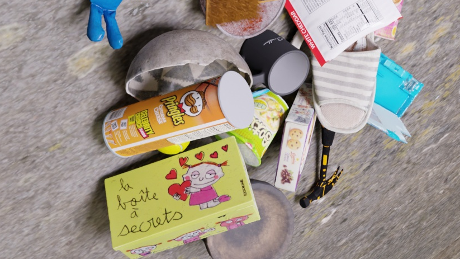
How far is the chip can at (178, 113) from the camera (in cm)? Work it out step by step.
Edges: (102, 132), (252, 95)
Actual span parallel to the image plane ≈ 21.2 cm
Apparent span = sqrt((252 - 102)^2 + (132 - 95)^2) = 154 px
Focal length ≈ 510 px
Depth = focal length * actual span / apparent span = 510 * 21.2 / 154 = 70.2 cm
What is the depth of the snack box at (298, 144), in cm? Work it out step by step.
Edges: (309, 83), (282, 189)
Actual span parallel to the image plane ≈ 19.6 cm
Apparent span = sqrt((309 - 282)^2 + (189 - 83)^2) = 109 px
Depth = focal length * actual span / apparent span = 510 * 19.6 / 109 = 91.7 cm
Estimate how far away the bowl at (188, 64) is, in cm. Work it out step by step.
Edges: (125, 84), (249, 67)
Actual span parallel to the image plane ≈ 17.8 cm
Apparent span = sqrt((249 - 125)^2 + (84 - 67)^2) = 125 px
Depth = focal length * actual span / apparent span = 510 * 17.8 / 125 = 72.6 cm
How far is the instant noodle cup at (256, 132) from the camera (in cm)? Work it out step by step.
Edges: (284, 100), (240, 153)
Actual span parallel to the image plane ≈ 11.5 cm
Apparent span = sqrt((284 - 240)^2 + (153 - 100)^2) = 69 px
Depth = focal length * actual span / apparent span = 510 * 11.5 / 69 = 85.0 cm
